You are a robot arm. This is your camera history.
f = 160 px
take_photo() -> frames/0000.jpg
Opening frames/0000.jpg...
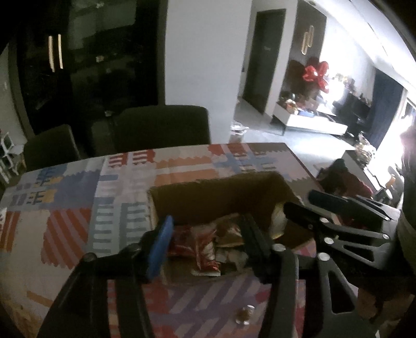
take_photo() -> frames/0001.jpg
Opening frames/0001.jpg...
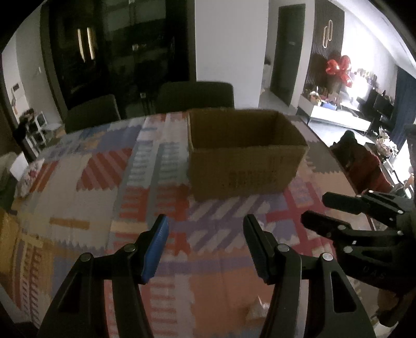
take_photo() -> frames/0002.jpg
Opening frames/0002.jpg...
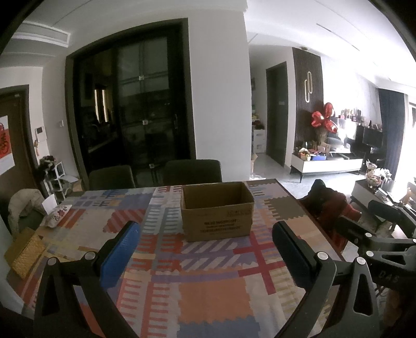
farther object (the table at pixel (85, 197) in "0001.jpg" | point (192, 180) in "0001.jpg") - the table at pixel (85, 197) in "0001.jpg"
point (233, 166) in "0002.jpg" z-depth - 1.74 m
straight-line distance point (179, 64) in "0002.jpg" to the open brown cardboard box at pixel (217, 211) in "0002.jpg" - 1.53 m
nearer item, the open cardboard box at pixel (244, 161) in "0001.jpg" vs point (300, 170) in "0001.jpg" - the open cardboard box at pixel (244, 161) in "0001.jpg"
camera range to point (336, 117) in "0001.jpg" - 1.83 m
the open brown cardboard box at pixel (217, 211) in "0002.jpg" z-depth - 0.47 m
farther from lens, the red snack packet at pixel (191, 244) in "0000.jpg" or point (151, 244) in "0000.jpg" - the red snack packet at pixel (191, 244) in "0000.jpg"
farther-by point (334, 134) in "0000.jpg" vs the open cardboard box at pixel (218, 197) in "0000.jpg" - 2.11 m
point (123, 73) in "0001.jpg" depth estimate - 1.11 m
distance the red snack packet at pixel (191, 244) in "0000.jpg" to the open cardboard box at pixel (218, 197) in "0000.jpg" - 0.11 m
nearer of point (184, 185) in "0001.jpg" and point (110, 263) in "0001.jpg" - point (110, 263) in "0001.jpg"
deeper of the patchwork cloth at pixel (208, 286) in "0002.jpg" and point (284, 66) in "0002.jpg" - point (284, 66) in "0002.jpg"
